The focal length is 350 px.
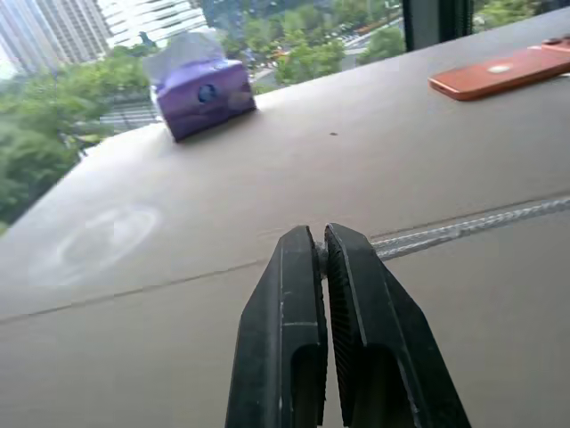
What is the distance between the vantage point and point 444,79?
0.37 meters

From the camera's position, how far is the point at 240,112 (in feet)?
1.62

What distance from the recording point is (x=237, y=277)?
20.7 centimetres

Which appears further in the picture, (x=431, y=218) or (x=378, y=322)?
(x=431, y=218)

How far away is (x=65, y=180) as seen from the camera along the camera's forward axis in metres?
0.49

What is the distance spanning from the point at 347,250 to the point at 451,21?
936 millimetres

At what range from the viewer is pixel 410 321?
0.208 feet

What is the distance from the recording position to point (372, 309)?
0.06 metres

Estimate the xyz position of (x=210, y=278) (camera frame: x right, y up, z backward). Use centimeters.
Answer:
(-4.6, -3.9, -21.6)

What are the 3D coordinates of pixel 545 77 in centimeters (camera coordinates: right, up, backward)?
(23.8, 12.7, -31.8)

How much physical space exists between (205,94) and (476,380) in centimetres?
45.1

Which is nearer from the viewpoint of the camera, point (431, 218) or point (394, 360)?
point (394, 360)

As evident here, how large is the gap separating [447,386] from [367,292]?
20 mm

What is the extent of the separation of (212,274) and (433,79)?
0.32 m

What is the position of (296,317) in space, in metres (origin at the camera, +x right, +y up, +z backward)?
(0.002, -0.018, -0.063)

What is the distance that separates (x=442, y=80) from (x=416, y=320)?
37.5 centimetres

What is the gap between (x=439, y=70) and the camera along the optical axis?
0.42 meters

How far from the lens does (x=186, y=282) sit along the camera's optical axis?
0.22 m

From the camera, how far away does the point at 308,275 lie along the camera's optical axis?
71mm
